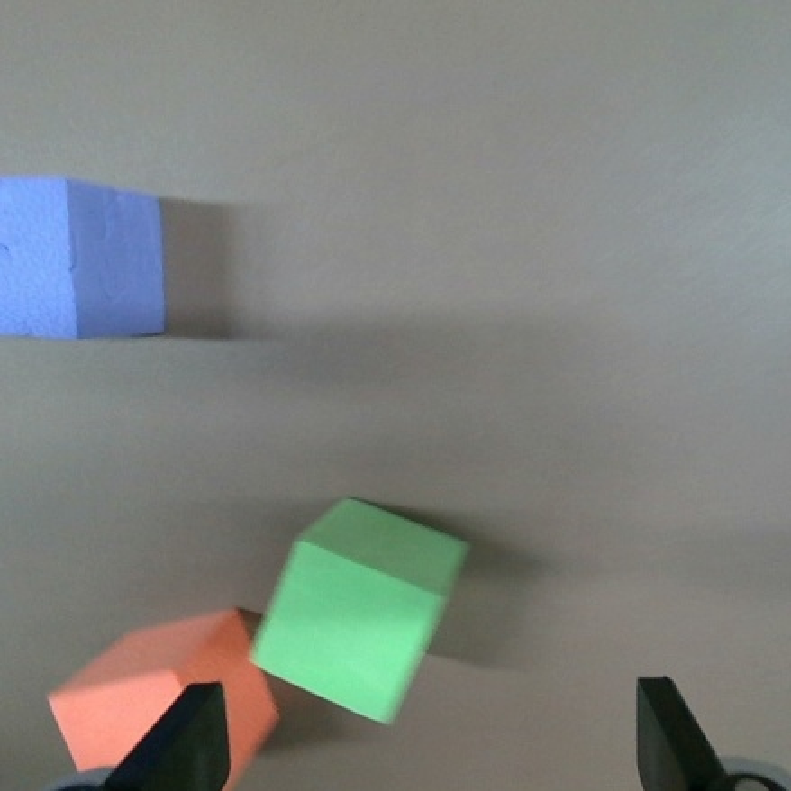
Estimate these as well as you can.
**Question:** Sideways move to line up with the orange block, please. [mm] Reply in plain English.
**Answer:** It comes to 139 mm to the left.

**Question:** find the forward offset of the orange block from the fingertips along the gripper's axis
[mm] Reply in plain English.
**Answer:** Approx. 112 mm.

**Question:** In the eye-in-hand camera, how far vertically is the orange block from the gripper's approach line (mm)? Reply in plain English.
**Answer:** The orange block is 63 mm down.

